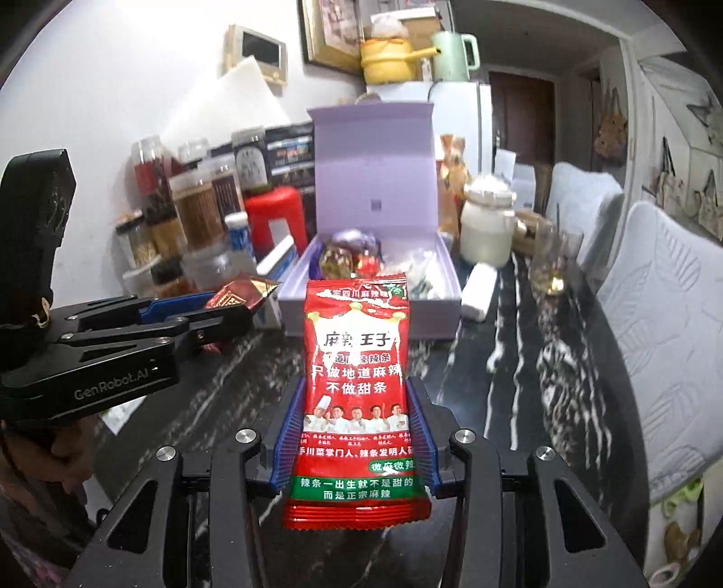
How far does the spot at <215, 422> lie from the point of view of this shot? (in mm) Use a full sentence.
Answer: From the lens, the spot at <215, 422> is about 251 mm away.
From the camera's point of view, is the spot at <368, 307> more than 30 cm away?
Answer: No.
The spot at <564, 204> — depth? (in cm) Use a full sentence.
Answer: The range from the camera to the spot at <564, 204> is 63.1 cm.
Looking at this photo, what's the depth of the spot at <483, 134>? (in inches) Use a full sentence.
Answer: The z-distance from the camera to the spot at <483, 134> is 33.0 in.
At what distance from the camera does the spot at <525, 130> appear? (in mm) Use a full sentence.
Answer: The spot at <525, 130> sits 2576 mm from the camera.
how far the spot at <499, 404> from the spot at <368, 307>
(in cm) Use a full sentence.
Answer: The actual distance between the spot at <499, 404> and the spot at <368, 307> is close to 19.4 cm.
